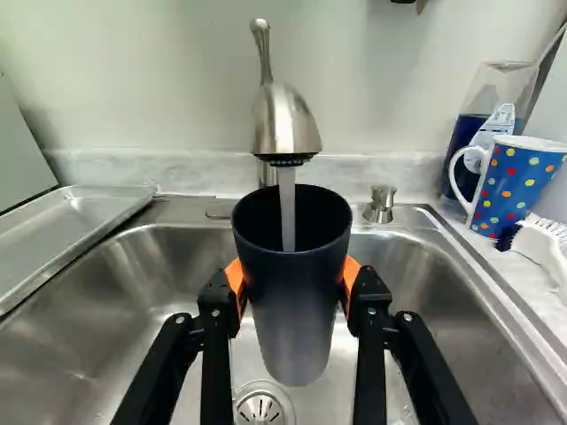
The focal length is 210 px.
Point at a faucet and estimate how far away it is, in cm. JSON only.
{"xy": [378, 210], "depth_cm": 37.2}
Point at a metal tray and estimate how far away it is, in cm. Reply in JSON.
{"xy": [51, 229], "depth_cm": 36.2}
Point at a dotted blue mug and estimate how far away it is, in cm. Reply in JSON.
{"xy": [518, 166], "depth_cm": 27.1}
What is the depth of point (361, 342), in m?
0.107
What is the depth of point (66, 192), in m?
0.450
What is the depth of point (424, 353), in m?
0.099
